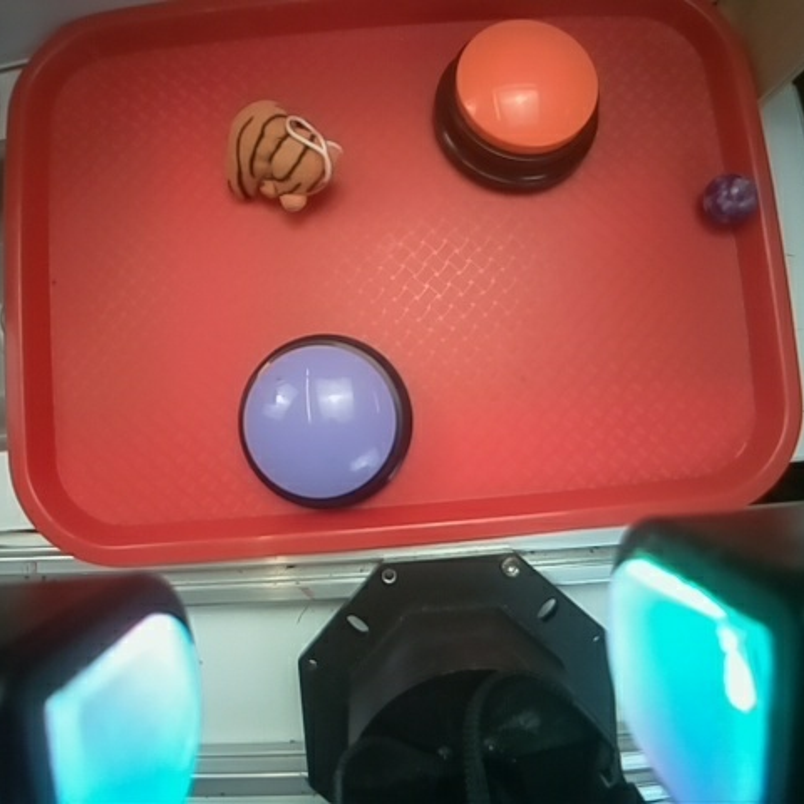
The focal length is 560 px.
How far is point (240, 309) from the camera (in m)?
0.290
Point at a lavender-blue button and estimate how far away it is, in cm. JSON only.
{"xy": [322, 417], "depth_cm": 24.6}
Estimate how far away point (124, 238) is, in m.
0.291
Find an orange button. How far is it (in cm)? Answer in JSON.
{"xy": [520, 87], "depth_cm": 25.9}
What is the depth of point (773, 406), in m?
0.284
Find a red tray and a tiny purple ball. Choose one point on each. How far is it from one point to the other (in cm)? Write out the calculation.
Red tray: pixel (570, 386), depth ≈ 29.0 cm
Tiny purple ball: pixel (729, 200), depth ≈ 27.8 cm
Gap across the image ≈ 12.7 cm
Depth gap = 29.0 - 27.8 = 1.2 cm
Total distance = √(gap across the image² + depth gap²) = √(12.7² + 1.2²) = 12.8 cm
